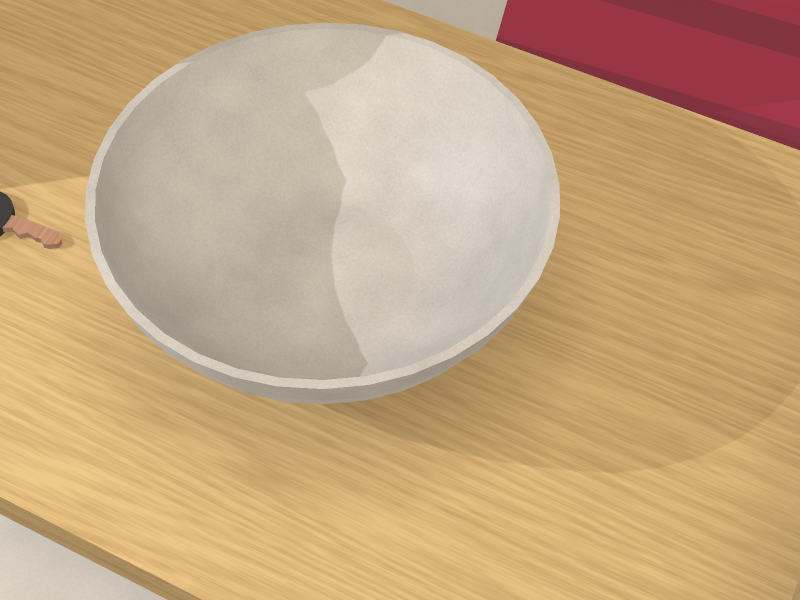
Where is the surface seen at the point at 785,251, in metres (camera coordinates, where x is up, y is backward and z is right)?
(0.017, -0.460, 0.137)

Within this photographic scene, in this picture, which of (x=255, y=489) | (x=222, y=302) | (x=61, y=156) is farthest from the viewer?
(x=61, y=156)

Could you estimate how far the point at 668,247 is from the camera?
460 millimetres

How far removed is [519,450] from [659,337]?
66 millimetres

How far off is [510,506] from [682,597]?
0.189ft

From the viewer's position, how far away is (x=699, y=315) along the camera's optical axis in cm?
44.3

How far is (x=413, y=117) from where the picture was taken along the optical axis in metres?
0.461

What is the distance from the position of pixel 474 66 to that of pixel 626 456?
5.53 inches

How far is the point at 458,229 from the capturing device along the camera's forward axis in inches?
17.72

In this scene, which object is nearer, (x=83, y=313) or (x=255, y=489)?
(x=255, y=489)

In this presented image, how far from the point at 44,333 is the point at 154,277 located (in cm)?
4.4

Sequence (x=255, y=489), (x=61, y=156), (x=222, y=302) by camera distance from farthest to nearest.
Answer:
(x=61, y=156), (x=222, y=302), (x=255, y=489)

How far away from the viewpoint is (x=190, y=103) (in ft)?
1.466

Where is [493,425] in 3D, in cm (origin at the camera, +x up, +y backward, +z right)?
(-4.0, -41.7, 3.0)

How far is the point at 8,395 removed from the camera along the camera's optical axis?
0.420 meters

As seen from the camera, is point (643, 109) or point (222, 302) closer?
point (222, 302)

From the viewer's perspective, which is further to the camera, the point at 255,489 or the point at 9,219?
the point at 9,219

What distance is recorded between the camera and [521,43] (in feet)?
1.779

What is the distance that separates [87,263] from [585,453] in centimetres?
18.3

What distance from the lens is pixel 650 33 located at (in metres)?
0.547

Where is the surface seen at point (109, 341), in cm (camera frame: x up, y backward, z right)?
(-1.4, -43.3, -9.7)

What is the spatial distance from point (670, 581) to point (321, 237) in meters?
0.166

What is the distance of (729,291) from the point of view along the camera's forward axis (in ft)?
1.474
